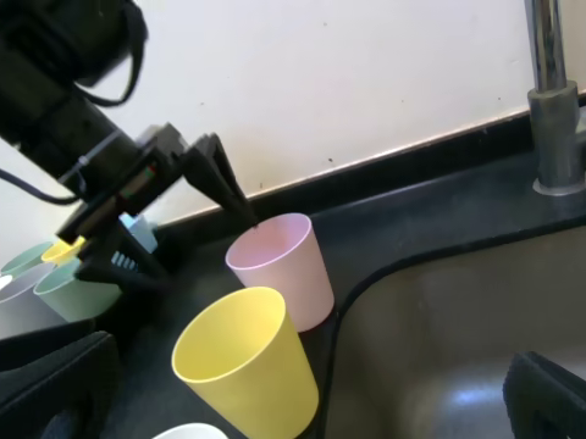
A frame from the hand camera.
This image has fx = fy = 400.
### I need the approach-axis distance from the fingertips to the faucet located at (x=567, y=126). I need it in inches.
Estimated 10.4 inches.

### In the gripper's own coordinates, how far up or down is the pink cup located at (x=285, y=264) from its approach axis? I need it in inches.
Shift 3.7 inches down.

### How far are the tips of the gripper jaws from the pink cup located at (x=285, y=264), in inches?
Estimated at 8.0 inches.

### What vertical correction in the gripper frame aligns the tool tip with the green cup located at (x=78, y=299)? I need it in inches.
It's 7.8 inches down in the gripper's frame.

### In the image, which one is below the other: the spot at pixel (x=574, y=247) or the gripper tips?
In the image, the gripper tips are below the spot at pixel (x=574, y=247).

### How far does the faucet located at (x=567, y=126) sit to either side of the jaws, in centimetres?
From here, 20.7 centimetres right.

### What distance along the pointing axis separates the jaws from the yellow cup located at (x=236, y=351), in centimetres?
12.8 centimetres.

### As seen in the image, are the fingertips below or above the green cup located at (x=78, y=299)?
In the image, the fingertips are below the green cup located at (x=78, y=299).

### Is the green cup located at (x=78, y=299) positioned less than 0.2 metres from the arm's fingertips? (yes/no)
No.

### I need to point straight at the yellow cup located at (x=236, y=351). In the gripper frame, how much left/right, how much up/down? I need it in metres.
Go 0.055 metres left and 0.130 metres down.

